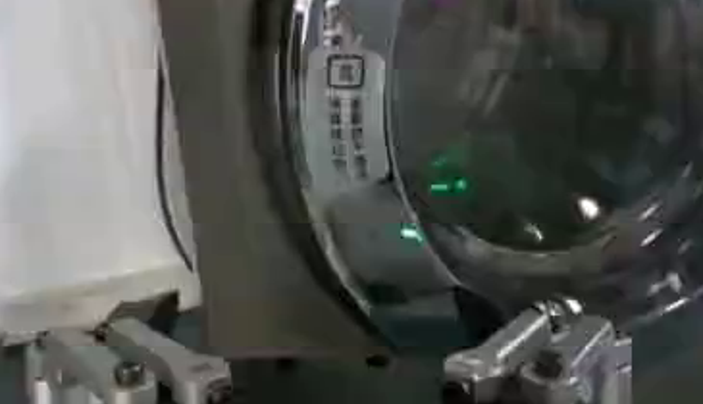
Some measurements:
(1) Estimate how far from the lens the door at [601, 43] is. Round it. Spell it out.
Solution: Fifty-eight centimetres.
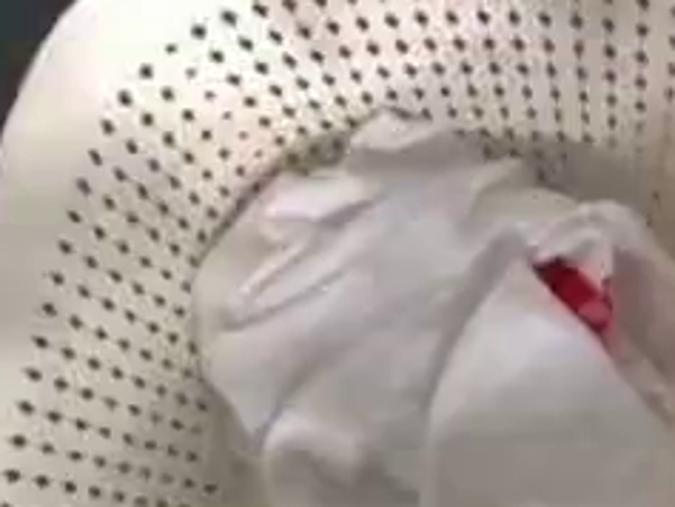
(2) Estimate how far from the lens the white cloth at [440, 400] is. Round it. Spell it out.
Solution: Thirty-nine centimetres.
